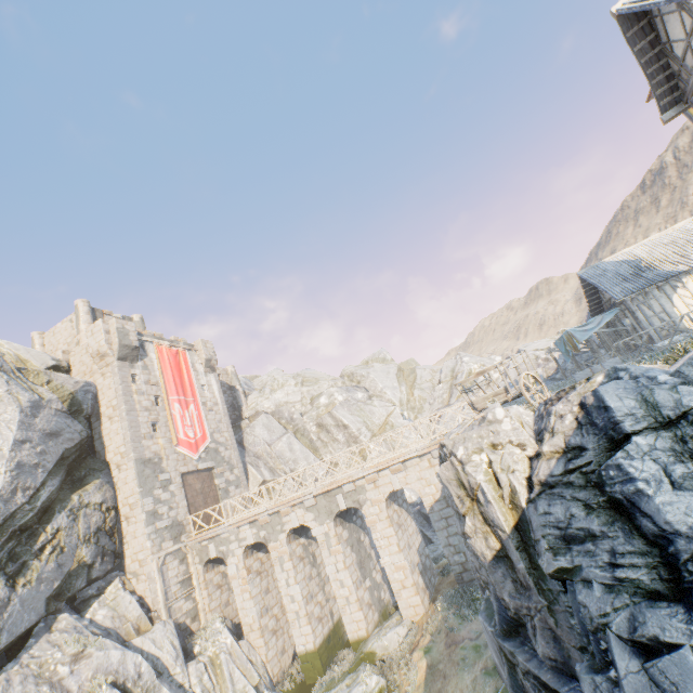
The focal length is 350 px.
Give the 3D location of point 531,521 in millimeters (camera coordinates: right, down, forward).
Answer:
(3284, 3111, 6164)

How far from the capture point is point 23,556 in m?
14.3

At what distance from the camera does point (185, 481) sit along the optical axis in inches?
902

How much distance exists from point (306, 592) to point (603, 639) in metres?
17.3

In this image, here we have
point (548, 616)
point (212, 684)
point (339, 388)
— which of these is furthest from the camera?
point (339, 388)

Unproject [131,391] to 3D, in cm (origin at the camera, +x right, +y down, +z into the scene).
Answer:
(-1373, 287, 2214)

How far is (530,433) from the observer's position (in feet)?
24.1

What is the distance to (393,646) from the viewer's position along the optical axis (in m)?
14.9

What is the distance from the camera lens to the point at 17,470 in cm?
1502

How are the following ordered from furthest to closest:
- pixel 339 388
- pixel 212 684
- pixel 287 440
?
1. pixel 339 388
2. pixel 287 440
3. pixel 212 684

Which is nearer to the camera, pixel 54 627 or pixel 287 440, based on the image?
pixel 54 627

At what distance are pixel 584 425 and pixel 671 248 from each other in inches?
879

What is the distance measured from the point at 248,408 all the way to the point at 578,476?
33601 mm

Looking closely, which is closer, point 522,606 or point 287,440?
point 522,606

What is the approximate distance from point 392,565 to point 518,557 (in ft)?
38.6

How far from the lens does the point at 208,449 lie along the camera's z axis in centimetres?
2564

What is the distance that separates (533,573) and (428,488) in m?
10.2

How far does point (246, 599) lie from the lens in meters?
18.9

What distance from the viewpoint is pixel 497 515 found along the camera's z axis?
6.99m

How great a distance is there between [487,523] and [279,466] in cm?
2623

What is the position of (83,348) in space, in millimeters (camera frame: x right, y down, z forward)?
(-17891, 111, 23609)

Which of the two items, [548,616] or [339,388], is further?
[339,388]

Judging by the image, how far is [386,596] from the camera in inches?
759
